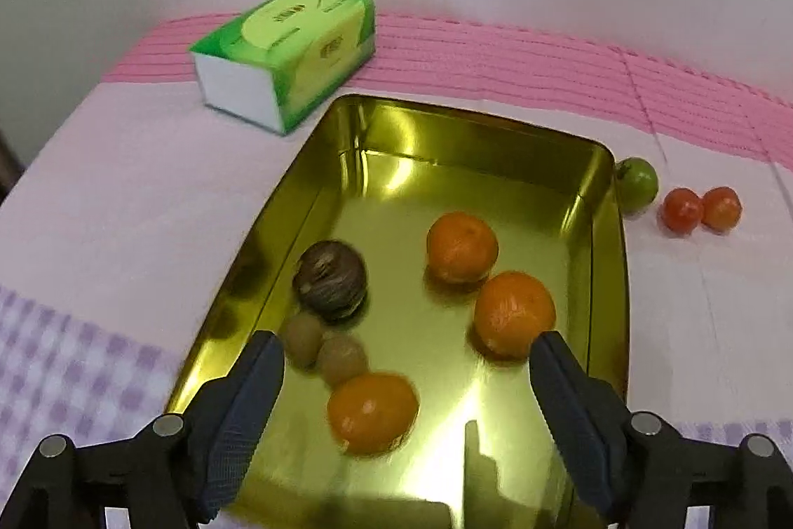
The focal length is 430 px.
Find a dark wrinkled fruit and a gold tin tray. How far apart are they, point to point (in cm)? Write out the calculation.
Dark wrinkled fruit: pixel (329, 281), depth ~ 20.7 cm
Gold tin tray: pixel (473, 500), depth ~ 16.4 cm
Difference across the image ~ 11.7 cm
Depth difference = 20.7 - 16.4 = 4.3 cm
Straight-line distance = sqrt(difference across the image**2 + depth difference**2) = sqrt(11.7**2 + 4.3**2) = 12.5 cm
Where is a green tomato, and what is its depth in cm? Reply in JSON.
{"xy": [637, 183], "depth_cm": 24.7}
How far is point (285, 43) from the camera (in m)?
0.278
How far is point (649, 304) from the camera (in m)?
0.225
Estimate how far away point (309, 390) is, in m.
0.195
